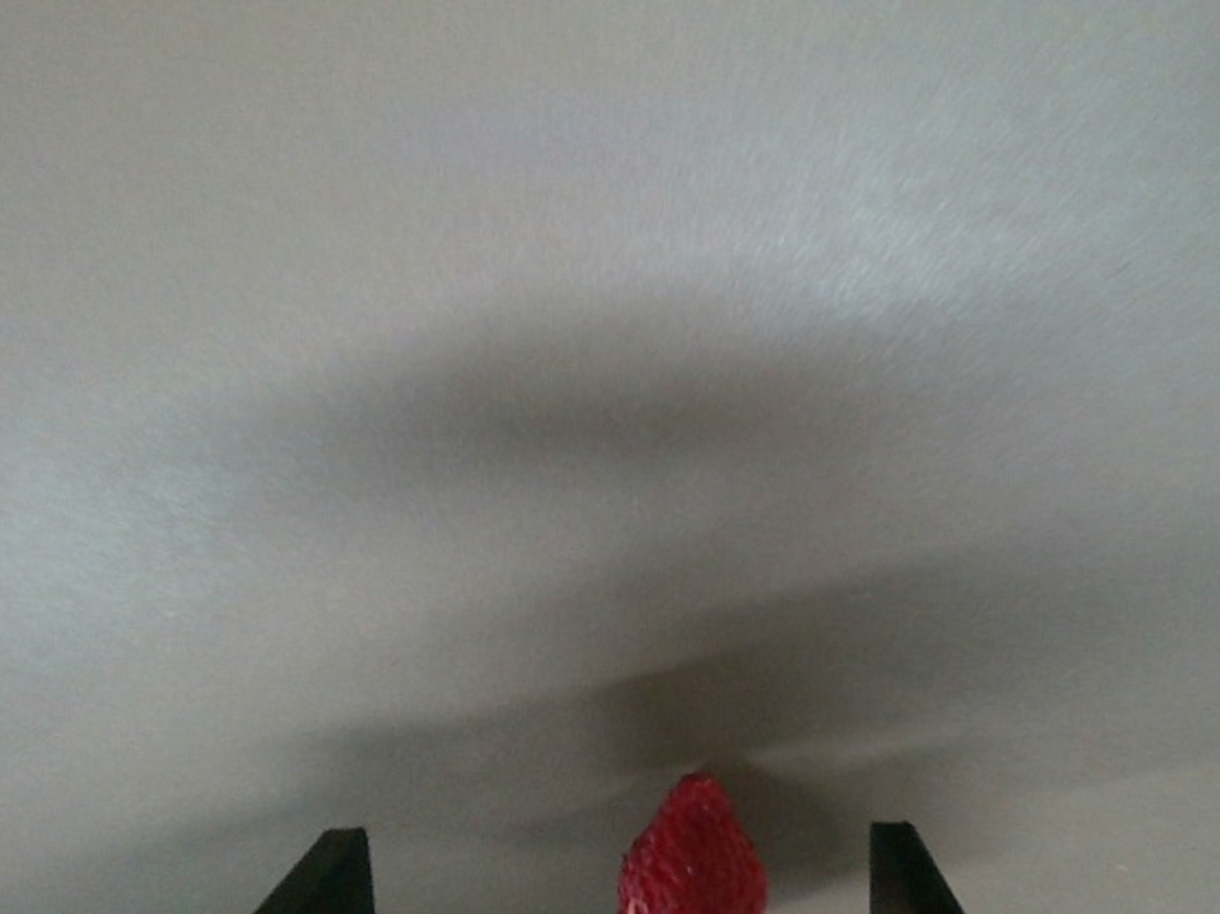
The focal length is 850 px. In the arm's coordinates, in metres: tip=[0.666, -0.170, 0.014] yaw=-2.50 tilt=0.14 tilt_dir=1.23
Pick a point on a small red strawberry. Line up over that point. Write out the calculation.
Small red strawberry: pixel (695, 888)
Where the gripper would land: (634, 799)
Error right in the image ≈ 0.015 m
Error up in the image ≈ -0.009 m
Image right, in the arm's axes = (cos(yaw), sin(yaw)) = (cos(-2.50), sin(-2.50)) = (-0.801, -0.598)
Image up, in the arm's axes = (-sin(yaw), cos(yaw)) = (0.598, -0.801)
Move = error right · image right + error up · image up = 0.015 · (-0.801, -0.598) + (-0.009) · (0.598, -0.801) = (-0.017, -0.002) m
Target = tip + move = (0.666, -0.170) + (-0.017, -0.002) = (0.649, -0.172) m
Length of the move = √((-0.017)² + (-0.002)²) = 0.017 m
Lined up already (within 0.02 m)? 0.017 < 0.02, so yes
